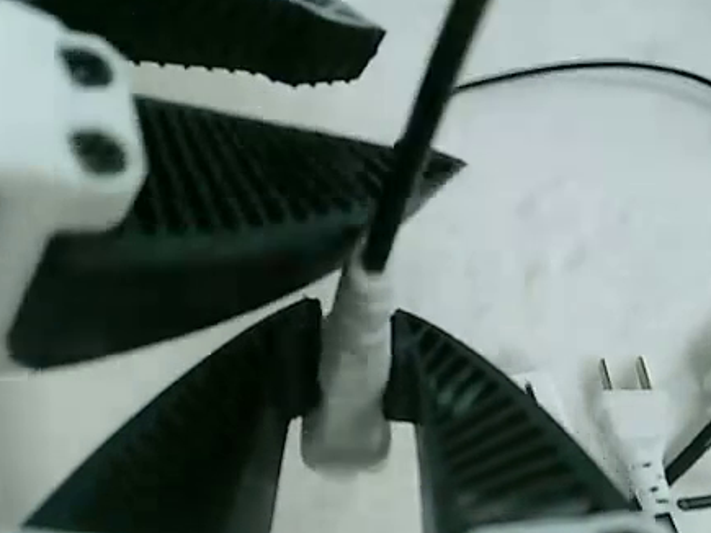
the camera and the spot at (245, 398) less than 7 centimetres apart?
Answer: no
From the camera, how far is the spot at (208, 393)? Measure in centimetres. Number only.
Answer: 10.9
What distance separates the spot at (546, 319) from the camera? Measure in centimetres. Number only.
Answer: 27.9
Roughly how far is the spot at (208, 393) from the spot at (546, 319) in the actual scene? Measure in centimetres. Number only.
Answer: 19.3
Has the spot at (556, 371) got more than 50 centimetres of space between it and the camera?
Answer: no
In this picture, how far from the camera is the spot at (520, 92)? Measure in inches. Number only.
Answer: 13.3
